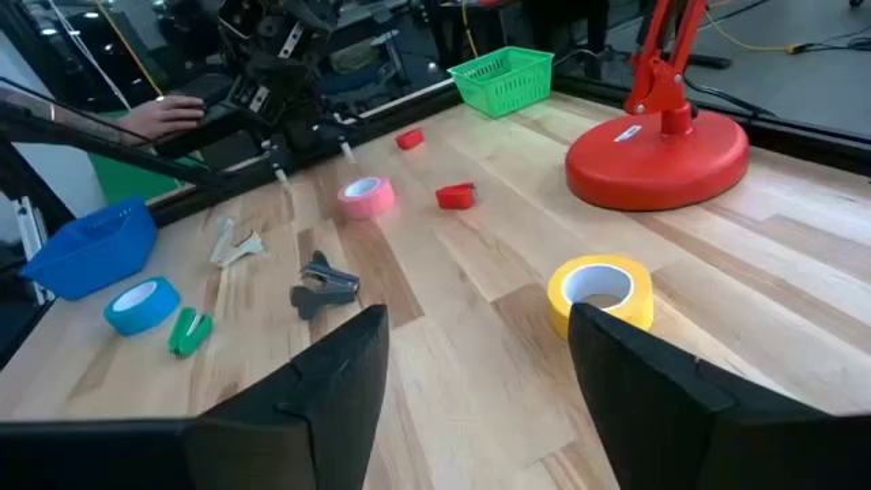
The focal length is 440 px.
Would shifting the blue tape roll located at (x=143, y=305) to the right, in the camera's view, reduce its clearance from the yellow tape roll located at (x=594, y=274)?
Yes
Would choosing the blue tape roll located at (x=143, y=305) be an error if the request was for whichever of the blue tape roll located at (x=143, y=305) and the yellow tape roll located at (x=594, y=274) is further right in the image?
Yes
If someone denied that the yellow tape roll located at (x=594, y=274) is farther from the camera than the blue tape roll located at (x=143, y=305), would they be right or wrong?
Right
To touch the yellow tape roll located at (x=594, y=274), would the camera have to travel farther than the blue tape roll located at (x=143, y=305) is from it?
No
